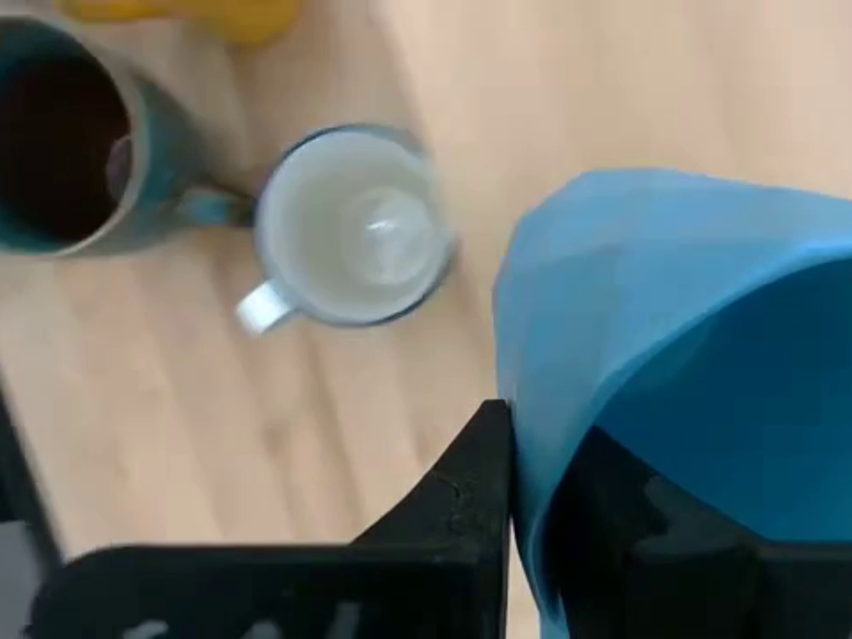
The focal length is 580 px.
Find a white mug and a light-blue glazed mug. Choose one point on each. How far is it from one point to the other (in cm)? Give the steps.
White mug: pixel (355, 242), depth ≈ 25.2 cm
Light-blue glazed mug: pixel (788, 334), depth ≈ 13.4 cm
Offset in the image plane ≈ 13.1 cm
Depth offset = 25.2 − 13.4 = 11.8 cm
Straight-line distance = √(offset in the image plane² + depth offset²) = √(13.1² + 11.8²) = 17.6 cm
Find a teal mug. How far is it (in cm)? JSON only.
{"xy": [59, 158], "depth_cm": 29.4}
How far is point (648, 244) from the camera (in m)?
0.097
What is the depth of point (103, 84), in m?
0.273
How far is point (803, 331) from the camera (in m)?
0.131
